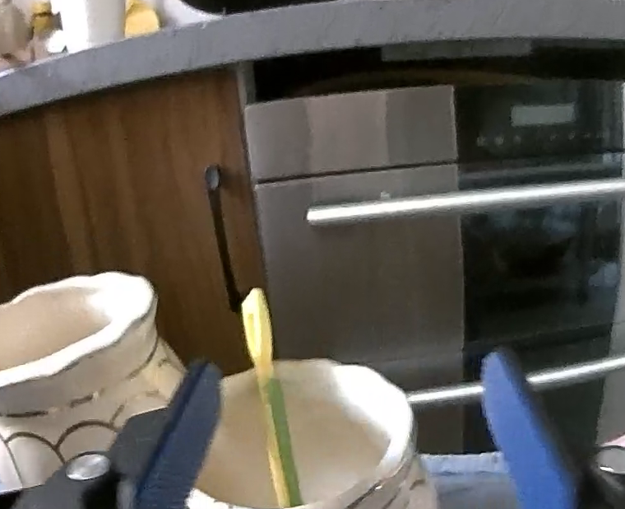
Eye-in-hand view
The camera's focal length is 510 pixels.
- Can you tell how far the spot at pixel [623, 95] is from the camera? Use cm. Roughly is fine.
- 44 centimeters
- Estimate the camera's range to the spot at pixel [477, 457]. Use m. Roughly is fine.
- 0.26 meters
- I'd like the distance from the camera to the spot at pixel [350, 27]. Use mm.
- 414 millimeters
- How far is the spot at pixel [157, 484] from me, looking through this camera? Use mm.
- 77 millimeters
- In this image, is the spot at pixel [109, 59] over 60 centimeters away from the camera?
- No
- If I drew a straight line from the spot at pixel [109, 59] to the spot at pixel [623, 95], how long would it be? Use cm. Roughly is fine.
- 52 centimeters
